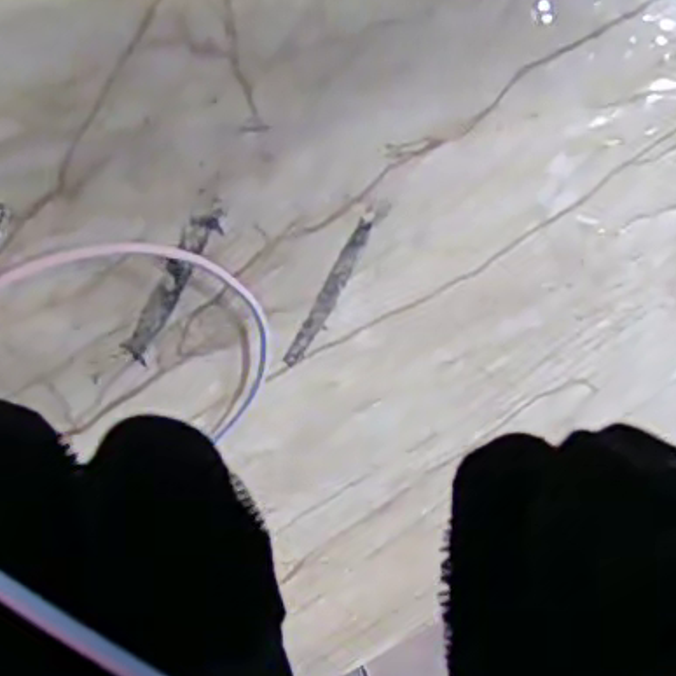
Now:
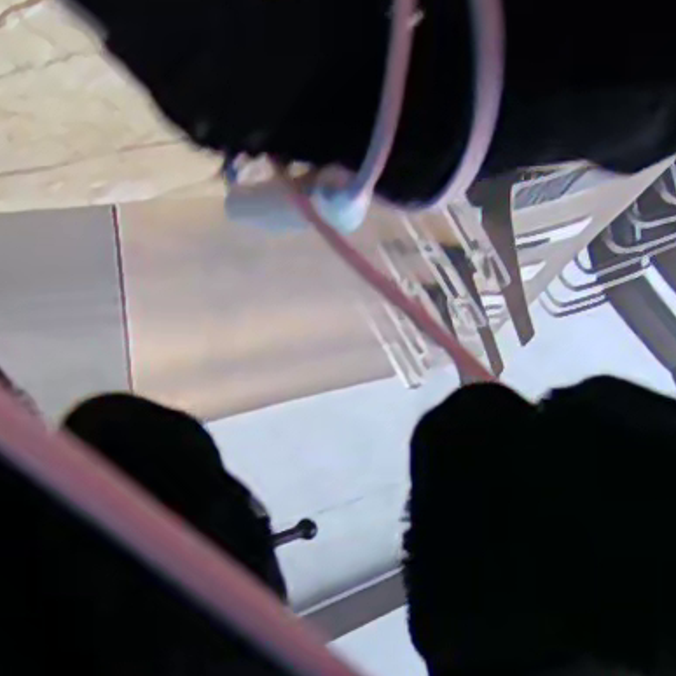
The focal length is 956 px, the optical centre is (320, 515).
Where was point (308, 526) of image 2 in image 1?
out of view
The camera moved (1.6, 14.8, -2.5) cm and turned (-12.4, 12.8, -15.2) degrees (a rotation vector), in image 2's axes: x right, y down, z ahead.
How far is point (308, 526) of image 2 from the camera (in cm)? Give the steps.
Match in image 1: out of view, so can't triangulate
Depth by eye ≈ 70.4 cm
